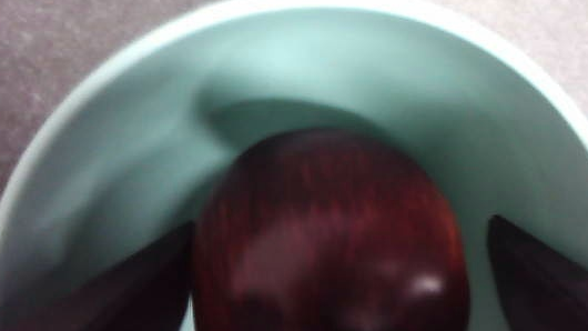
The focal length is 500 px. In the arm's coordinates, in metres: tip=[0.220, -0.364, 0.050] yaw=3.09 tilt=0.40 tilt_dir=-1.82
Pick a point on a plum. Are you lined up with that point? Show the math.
Plum: pixel (332, 257)
Going straight down, the gripper lands at: (349, 232)
Error right in the image ≈ -0.006 m
Error up in the image ≈ 0.003 m
Image right, in the arm's axes = (cos(yaw), sin(yaw)) = (cos(3.09), sin(3.09)) = (-0.999, 0.052)
Image up, in the arm's axes = (-sin(yaw), cos(yaw)) = (-0.052, -0.999)
Move = error right × image right + error up × image up = -0.006 × (-0.999, 0.052) + 0.003 × (-0.052, -0.999) = (0.006, -0.003) m
Goal = tip + move = (0.220, -0.364) + (0.006, -0.003) = (0.226, -0.367) m
Length of the move = √(0.006² + (-0.003)²) = 0.007 m
Lined up (within 0.02 m)? 0.007 < 0.02, so yes
